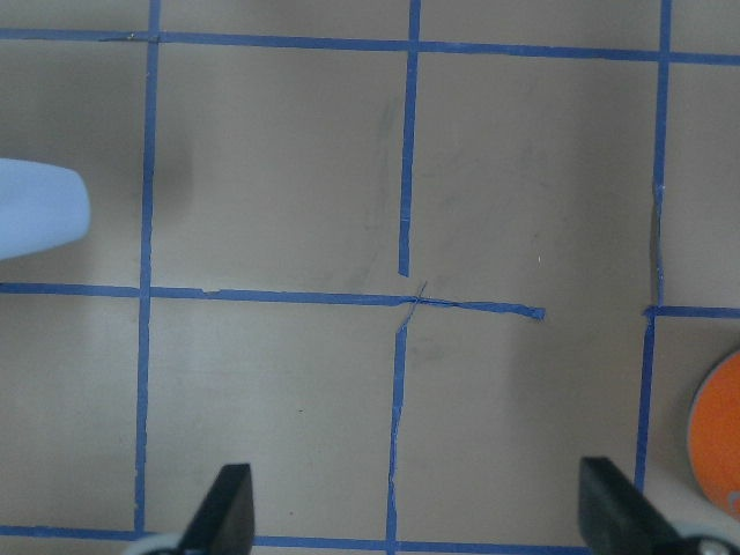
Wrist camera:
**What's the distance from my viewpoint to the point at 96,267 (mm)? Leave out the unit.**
506

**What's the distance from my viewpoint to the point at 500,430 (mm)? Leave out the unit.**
514

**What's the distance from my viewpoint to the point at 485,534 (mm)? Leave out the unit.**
519

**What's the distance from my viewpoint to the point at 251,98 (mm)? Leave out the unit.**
500

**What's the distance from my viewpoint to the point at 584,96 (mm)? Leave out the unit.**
501

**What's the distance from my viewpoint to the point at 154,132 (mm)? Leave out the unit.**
501

